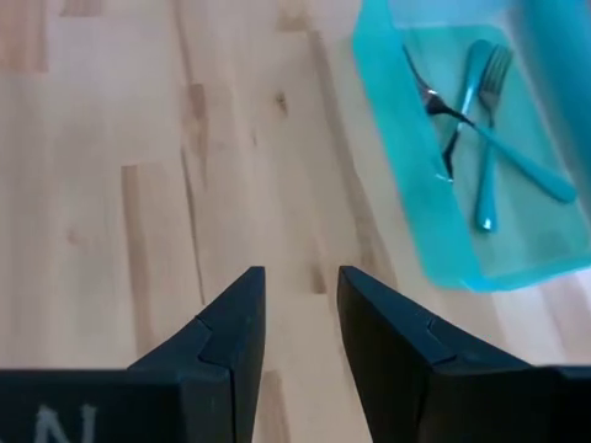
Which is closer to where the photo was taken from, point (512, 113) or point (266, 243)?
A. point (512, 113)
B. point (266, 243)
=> B
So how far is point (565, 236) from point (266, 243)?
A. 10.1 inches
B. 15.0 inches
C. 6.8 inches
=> A
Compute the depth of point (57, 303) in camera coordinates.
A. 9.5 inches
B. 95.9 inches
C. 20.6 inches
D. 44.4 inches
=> A
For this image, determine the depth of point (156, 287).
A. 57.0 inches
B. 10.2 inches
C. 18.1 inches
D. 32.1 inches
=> B
